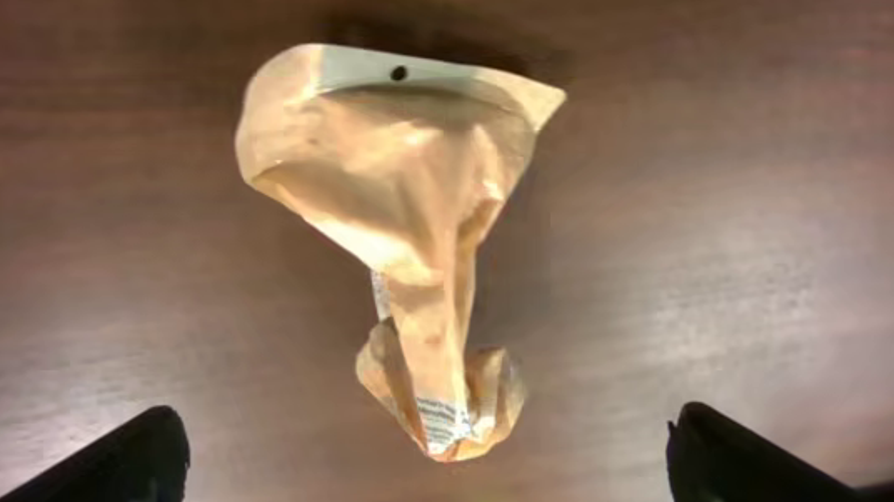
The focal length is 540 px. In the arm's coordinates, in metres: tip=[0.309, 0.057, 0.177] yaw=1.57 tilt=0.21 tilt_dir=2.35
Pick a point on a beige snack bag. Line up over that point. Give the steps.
Beige snack bag: pixel (386, 137)
Going straight down, the gripper lands at: (393, 224)
Offset right in the image ≈ -0.002 m
Offset up in the image ≈ 0.034 m
Image right, in the arm's axes = (cos(yaw), sin(yaw)) = (cos(1.57), sin(1.57)) = (0.001, 1.000)
Image up, in the arm's axes = (-sin(yaw), cos(yaw)) = (-1.000, 0.001)
Move = offset right × image right + offset up × image up = -0.002 × (0.001, 1.000) + 0.034 × (-1.000, 0.001) = (-0.034, -0.002) m
New position = tip + move = (0.309, 0.057) + (-0.034, -0.002) = (0.275, 0.055) m
Length of the move = √((-0.034)² + (-0.002)²) = 0.034 m
Lined up before moving (within 0.02 m)? 0.034 ≥ 0.02, so no
